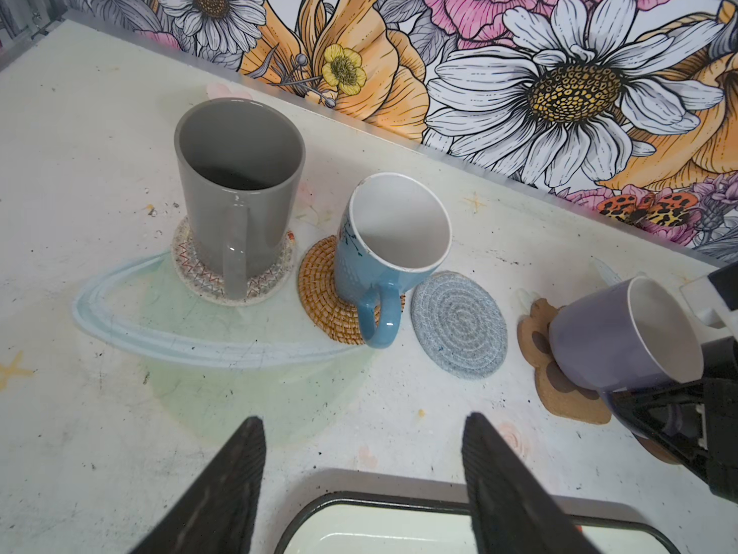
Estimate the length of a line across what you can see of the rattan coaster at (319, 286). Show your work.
Physical size ~ 9.1 cm
Edge pixels: (311, 246), (339, 342)
Apparent size = sqrt((339 - 311)**2 + (342 - 246)**2) = 100 px
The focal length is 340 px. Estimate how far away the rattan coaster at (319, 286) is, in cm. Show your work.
Depth = focal length * physical size / apparent size = 340 * 9.1 / 100 = 30.9 cm
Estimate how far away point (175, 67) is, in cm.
40.1
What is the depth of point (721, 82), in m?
0.396
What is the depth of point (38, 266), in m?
0.257
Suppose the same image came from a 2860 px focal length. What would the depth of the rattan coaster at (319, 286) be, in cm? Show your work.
Depth = focal length * physical size / apparent size = 2860 * 9.1 / 100 = 260.3 cm
